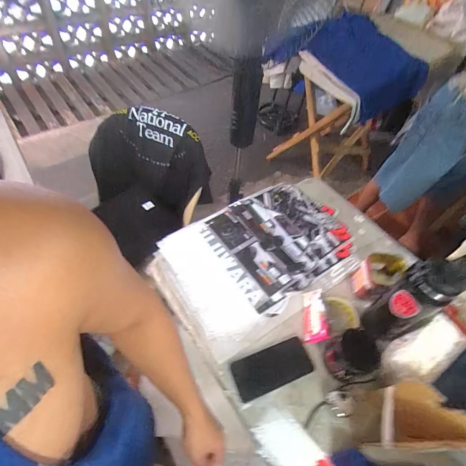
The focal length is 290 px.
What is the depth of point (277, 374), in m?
0.595
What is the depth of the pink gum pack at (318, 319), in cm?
65.1
